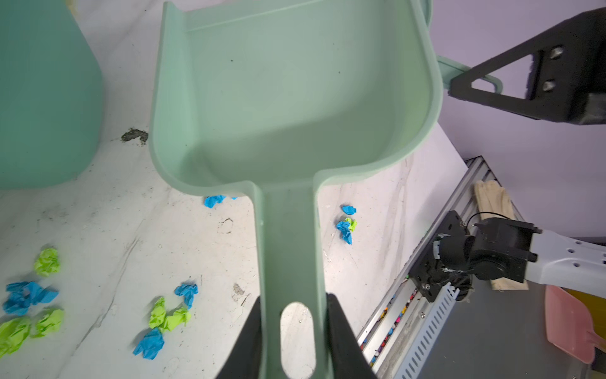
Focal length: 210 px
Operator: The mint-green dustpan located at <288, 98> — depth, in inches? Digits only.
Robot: 5.4
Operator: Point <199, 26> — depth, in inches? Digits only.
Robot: 5.8
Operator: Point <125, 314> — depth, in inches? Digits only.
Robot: 9.9
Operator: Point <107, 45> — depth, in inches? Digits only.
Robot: 12.0
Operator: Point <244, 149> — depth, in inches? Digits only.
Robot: 5.4
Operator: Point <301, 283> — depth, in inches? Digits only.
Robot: 2.9
